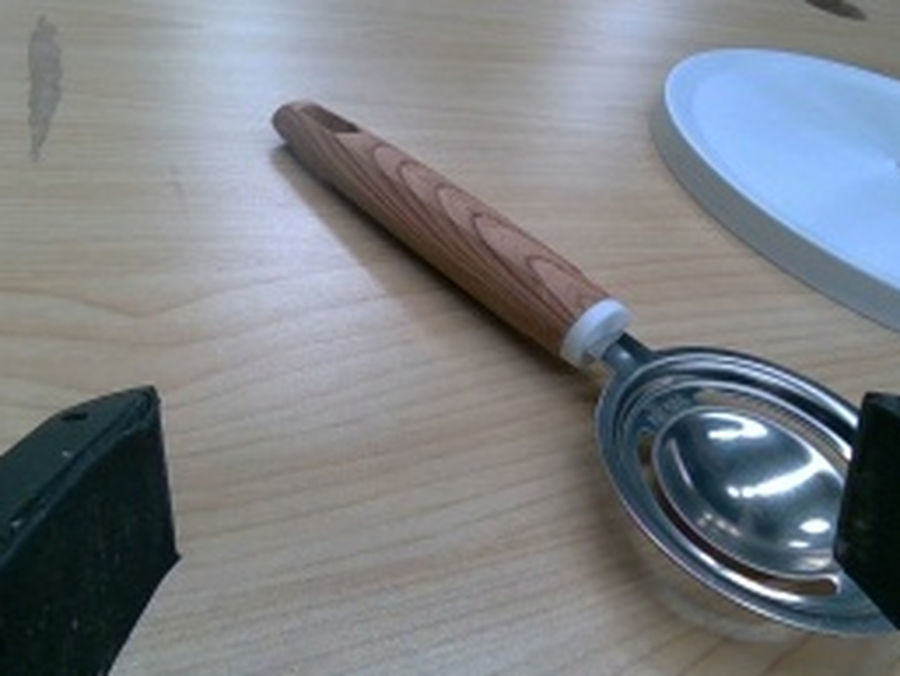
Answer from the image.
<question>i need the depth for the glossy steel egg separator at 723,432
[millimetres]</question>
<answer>159 mm</answer>
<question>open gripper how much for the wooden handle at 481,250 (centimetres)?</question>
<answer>1.9 cm</answer>
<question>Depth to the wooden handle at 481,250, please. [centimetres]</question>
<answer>18.3 cm</answer>
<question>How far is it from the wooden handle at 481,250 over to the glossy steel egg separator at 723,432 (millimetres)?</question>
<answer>69 mm</answer>
